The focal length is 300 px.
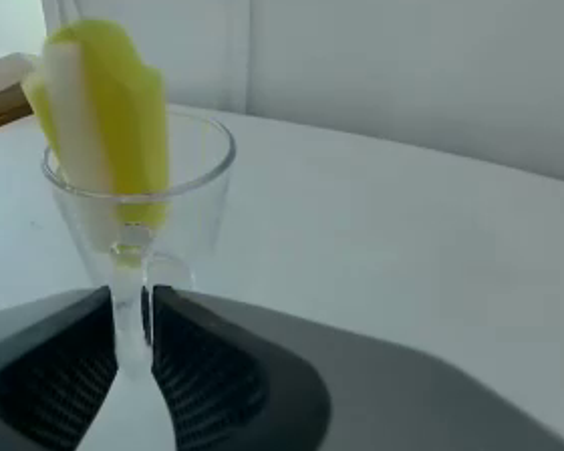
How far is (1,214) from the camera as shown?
182 millimetres

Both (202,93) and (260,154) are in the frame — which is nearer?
(260,154)

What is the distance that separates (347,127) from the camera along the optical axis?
1.464 feet

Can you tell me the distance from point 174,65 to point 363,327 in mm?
411

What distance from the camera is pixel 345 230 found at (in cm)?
25.4

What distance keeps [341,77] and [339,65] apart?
1.7cm

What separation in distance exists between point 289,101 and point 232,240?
27.9 centimetres

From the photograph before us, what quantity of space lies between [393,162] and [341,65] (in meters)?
0.150

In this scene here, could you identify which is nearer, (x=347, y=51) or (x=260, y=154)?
(x=260, y=154)

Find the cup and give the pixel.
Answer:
(146, 166)

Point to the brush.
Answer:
(103, 109)

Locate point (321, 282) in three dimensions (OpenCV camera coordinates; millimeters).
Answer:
(25, 36, 211)

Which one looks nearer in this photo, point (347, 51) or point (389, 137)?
point (347, 51)

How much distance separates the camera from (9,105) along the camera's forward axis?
11.93 inches

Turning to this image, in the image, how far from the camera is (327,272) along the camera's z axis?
219 millimetres

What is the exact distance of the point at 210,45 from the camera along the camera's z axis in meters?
0.379

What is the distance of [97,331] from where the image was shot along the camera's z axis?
3.43 inches

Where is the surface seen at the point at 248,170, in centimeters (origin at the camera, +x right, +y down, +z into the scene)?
(-3.0, -5.3, 30.0)

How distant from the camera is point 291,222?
25.2 centimetres
